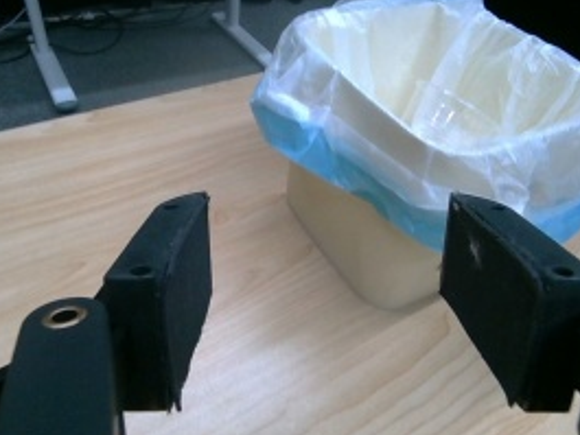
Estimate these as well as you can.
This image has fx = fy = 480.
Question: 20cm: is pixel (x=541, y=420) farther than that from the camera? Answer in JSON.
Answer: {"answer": true}

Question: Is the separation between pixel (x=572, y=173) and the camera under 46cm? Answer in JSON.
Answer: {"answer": true}

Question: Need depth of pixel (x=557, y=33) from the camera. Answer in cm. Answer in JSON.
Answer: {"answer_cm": 91.2}

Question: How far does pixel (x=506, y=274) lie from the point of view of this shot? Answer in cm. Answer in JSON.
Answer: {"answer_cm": 7.9}

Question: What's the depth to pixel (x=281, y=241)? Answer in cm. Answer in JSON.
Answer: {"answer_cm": 36.3}

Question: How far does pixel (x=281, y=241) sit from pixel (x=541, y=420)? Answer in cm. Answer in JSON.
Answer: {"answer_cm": 20.3}

